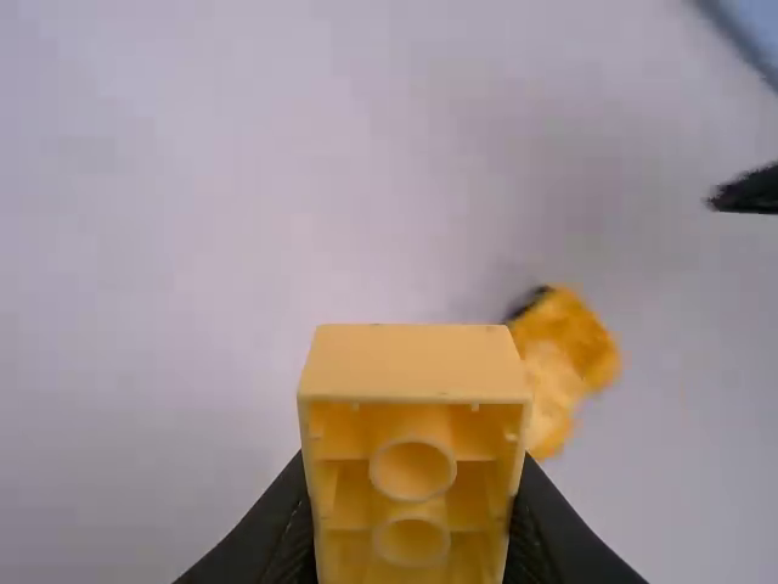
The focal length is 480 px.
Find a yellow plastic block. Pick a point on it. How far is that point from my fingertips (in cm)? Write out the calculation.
Where the fingertips would meet: at (401, 469), depth ≈ 9.5 cm
Yellow plastic block: at (415, 410), depth ≈ 6.6 cm
Forward = object depth - fingertip depth = 6.6 - 9.5 = -2.9 cm
Right of the fingertips ≈ 0.2 cm
Down from the fingertips ≈ -1.9 cm
Straight-line distance = √(forward² + right² + down²) = √((-2.9)² + 0.2² + (-1.9)²) = 3.5 cm
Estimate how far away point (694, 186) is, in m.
0.344
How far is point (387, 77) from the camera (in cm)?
28.4
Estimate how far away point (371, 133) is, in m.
0.270
